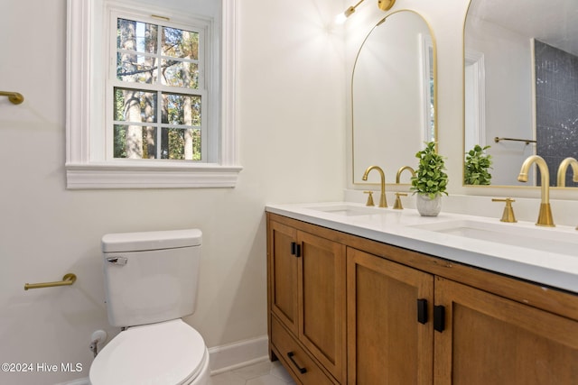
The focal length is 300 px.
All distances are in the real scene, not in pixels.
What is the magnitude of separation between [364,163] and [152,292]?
4.47 ft

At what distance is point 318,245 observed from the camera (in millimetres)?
1191

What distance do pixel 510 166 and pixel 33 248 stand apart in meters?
2.04

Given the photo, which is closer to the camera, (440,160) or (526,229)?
(526,229)

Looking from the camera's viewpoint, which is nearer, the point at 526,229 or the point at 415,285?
the point at 415,285

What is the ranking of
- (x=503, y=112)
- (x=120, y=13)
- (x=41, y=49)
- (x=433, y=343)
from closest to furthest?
(x=433, y=343) → (x=503, y=112) → (x=41, y=49) → (x=120, y=13)

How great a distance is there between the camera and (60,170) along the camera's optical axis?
1.38 meters

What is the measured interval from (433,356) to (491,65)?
111cm

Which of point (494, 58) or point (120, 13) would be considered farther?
point (120, 13)

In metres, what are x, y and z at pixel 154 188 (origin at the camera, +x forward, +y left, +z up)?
(1.53, 0.70, 0.02)

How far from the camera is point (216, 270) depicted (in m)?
1.66

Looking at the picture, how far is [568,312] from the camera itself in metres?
0.48

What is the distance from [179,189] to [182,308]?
0.60m

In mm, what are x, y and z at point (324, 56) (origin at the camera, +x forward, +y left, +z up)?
(1945, -235, 899)

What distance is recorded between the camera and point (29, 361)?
52.8 inches

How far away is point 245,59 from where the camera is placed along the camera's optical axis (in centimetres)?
171

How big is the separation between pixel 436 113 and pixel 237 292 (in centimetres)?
142

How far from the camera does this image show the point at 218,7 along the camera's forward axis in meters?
1.77

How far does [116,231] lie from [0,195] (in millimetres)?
477

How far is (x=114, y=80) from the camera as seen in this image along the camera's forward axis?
1700 millimetres

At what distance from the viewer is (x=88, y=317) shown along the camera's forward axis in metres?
1.42

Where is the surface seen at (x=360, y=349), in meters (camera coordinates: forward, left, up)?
(0.96, -0.23, -0.51)

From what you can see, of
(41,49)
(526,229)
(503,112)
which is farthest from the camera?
(41,49)
